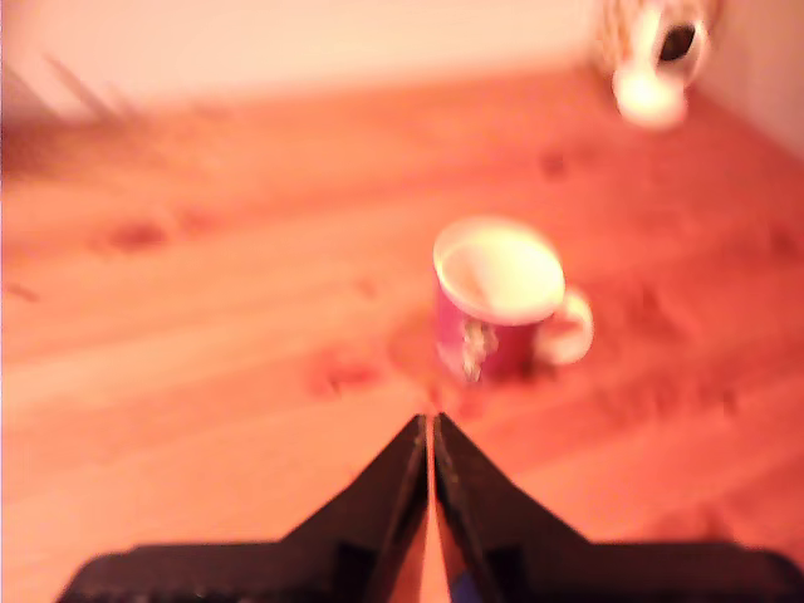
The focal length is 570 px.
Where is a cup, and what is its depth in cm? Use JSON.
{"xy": [481, 292], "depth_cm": 42.0}
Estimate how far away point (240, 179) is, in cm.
54.5
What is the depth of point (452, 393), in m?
0.40
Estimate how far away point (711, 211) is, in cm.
56.7
